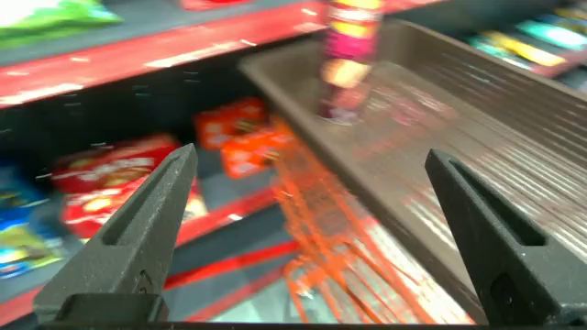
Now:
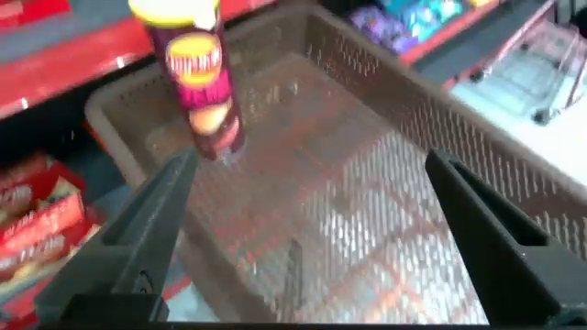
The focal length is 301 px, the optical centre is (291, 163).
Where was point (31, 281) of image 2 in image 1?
hidden
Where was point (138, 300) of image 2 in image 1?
on the gripper
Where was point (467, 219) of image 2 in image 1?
on the gripper
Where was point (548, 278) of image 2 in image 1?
on the gripper
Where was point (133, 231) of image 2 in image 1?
on the gripper
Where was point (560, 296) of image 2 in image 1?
on the gripper
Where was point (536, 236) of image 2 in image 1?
on the gripper
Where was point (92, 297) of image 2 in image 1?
on the gripper
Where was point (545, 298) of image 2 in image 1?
on the gripper
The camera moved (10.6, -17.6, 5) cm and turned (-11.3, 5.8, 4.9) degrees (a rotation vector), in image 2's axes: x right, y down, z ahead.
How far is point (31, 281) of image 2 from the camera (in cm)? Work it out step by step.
Match in image 1: hidden, so can't triangulate
Estimated depth ≈ 55.6 cm
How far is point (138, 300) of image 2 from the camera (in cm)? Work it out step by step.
Match in image 1: it moves with the camera, so can't triangulate
Estimated depth ≈ 6.1 cm
